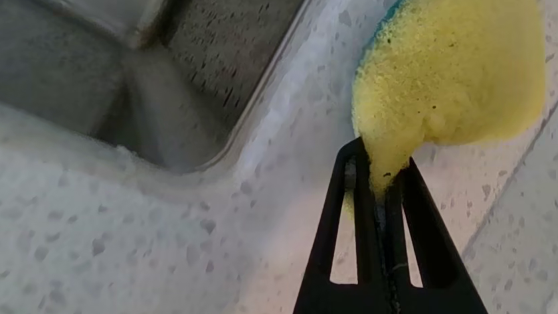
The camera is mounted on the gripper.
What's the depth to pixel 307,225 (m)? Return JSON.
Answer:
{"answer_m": 0.151}
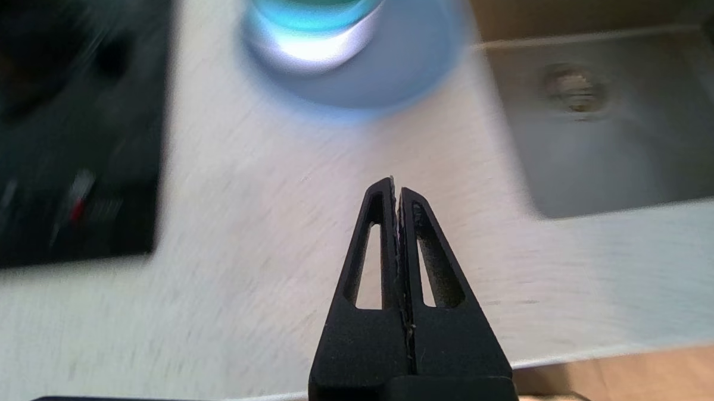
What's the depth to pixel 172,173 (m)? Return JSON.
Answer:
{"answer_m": 0.335}
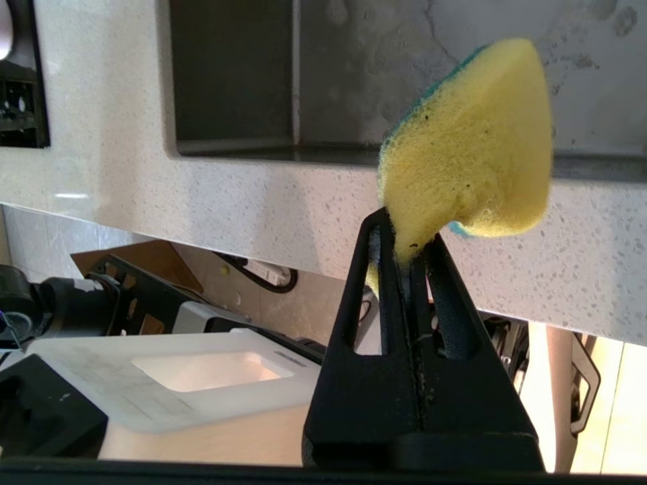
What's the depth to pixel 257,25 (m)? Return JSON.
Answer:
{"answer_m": 0.606}
